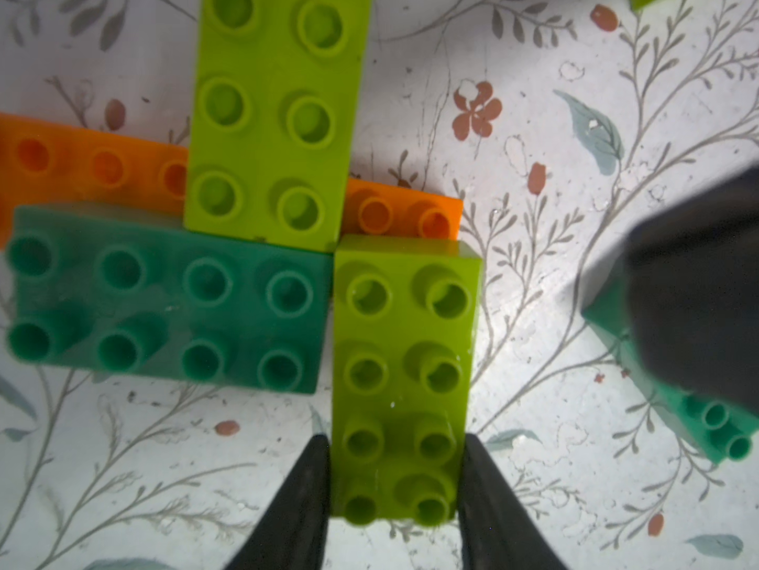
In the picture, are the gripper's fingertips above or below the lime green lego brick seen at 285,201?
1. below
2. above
1
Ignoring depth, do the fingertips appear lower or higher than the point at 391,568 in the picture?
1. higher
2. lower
1
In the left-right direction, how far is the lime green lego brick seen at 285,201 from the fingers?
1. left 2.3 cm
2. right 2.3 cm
1
